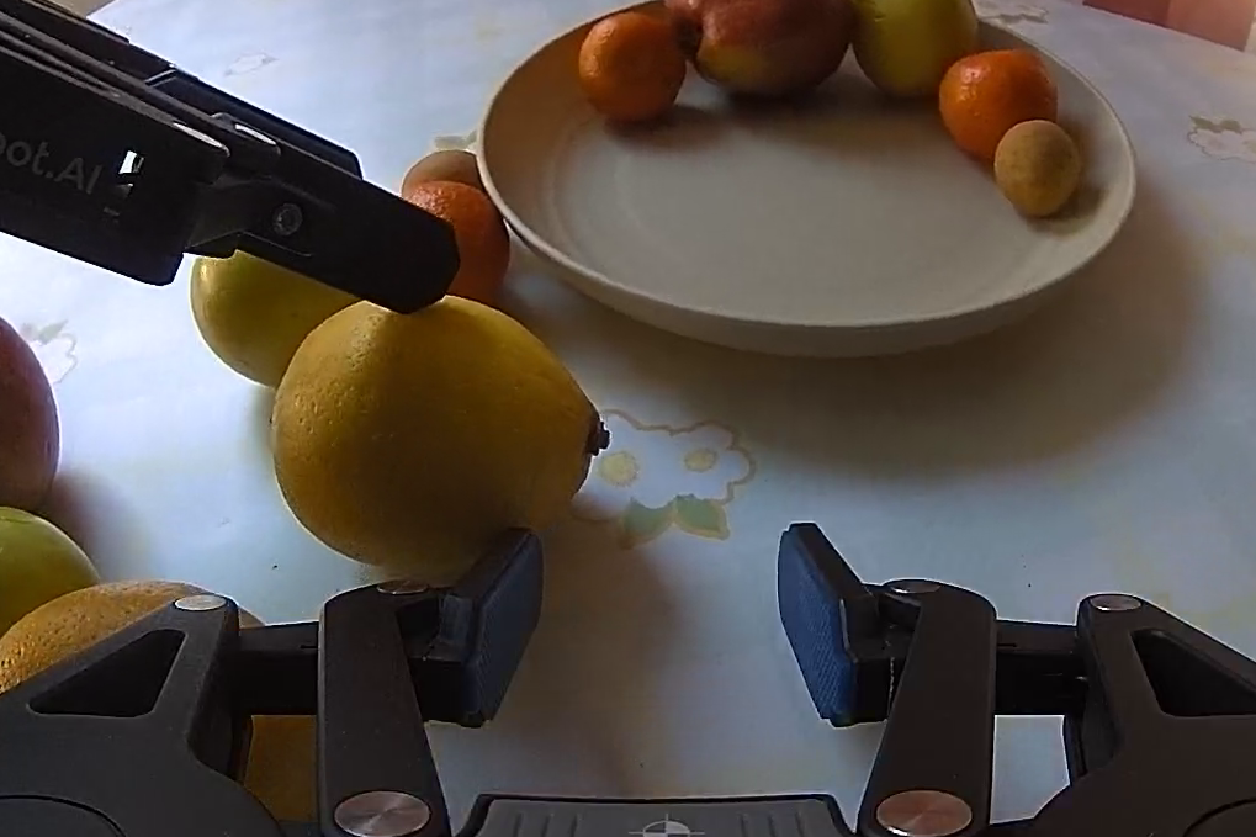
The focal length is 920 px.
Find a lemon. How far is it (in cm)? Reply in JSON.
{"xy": [434, 433], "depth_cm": 13.6}
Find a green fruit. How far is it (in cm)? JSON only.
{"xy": [913, 15], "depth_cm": 28.6}
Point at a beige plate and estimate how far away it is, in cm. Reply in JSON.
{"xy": [831, 227], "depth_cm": 26.0}
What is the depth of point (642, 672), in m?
0.168
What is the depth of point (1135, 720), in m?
0.064
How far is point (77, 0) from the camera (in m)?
0.919
